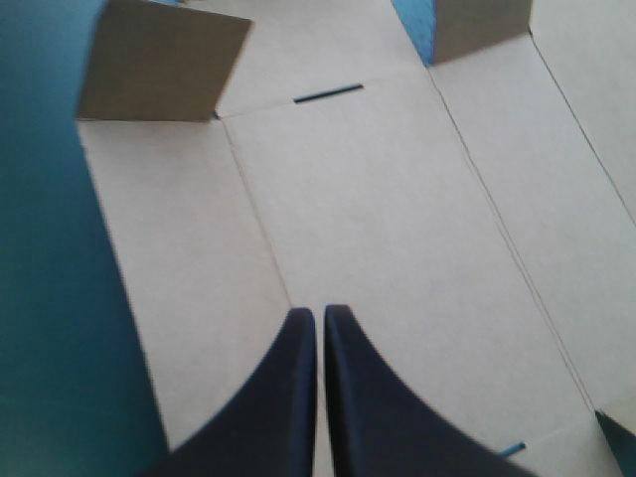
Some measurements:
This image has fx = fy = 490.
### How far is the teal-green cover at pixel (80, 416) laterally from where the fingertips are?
Around 13.9 centimeters left.

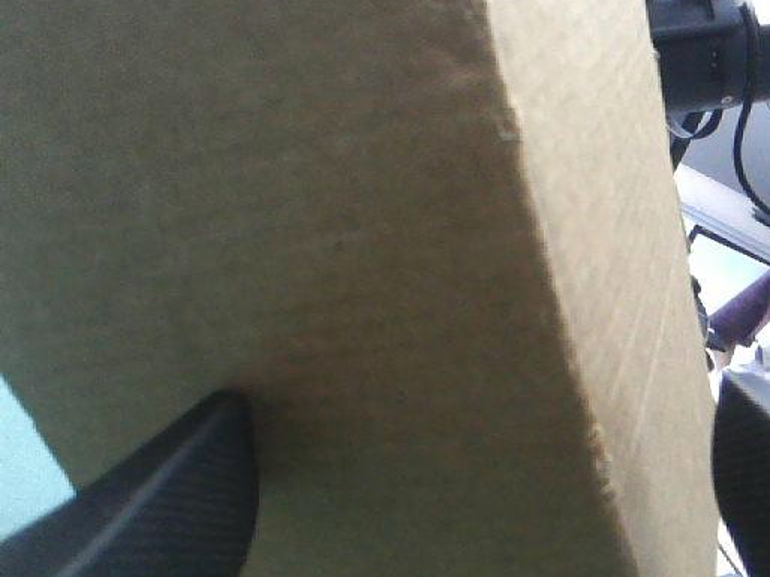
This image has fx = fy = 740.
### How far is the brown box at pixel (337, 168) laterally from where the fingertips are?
Around 1.9 centimeters left.

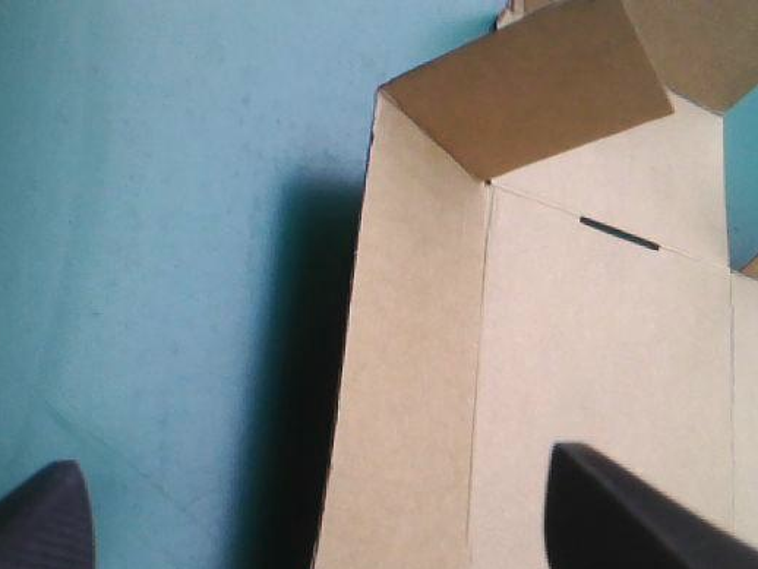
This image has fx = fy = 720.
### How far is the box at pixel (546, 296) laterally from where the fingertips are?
Around 12.3 centimeters right.

